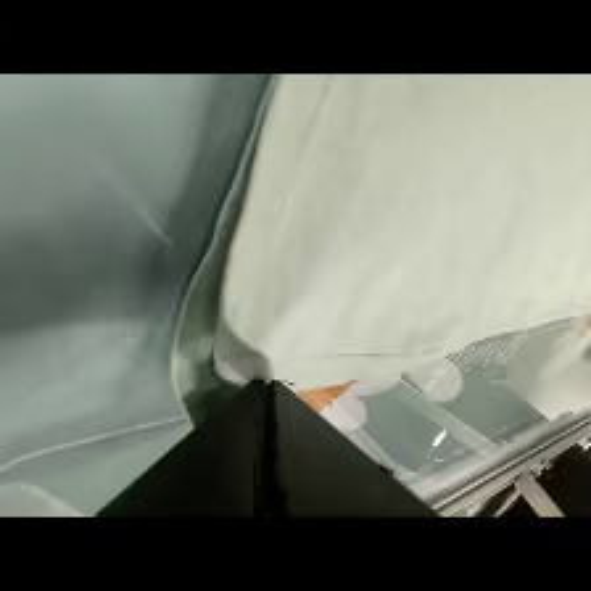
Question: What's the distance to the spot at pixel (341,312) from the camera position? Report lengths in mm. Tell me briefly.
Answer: The spot at pixel (341,312) has a depth from the camera of 210 mm.

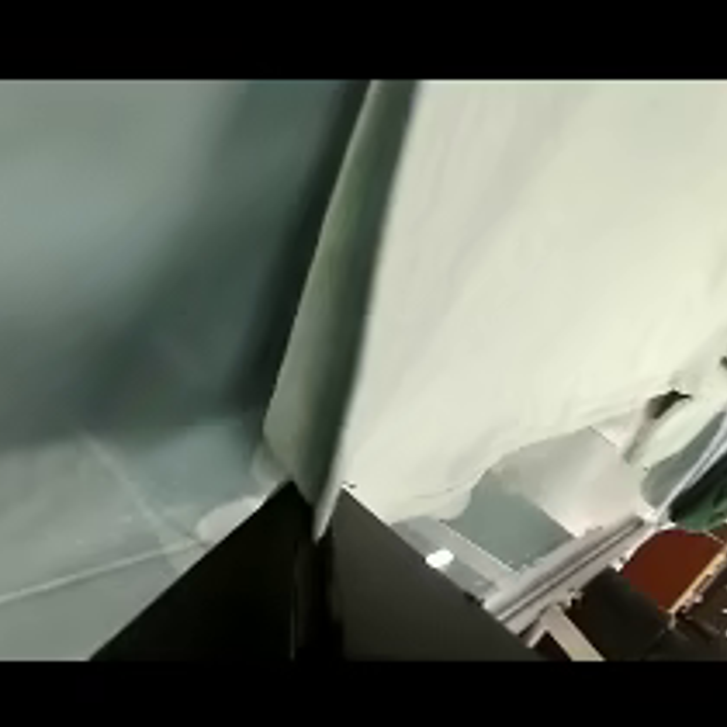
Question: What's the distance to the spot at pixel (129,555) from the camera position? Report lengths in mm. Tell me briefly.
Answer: The spot at pixel (129,555) has a depth from the camera of 174 mm.

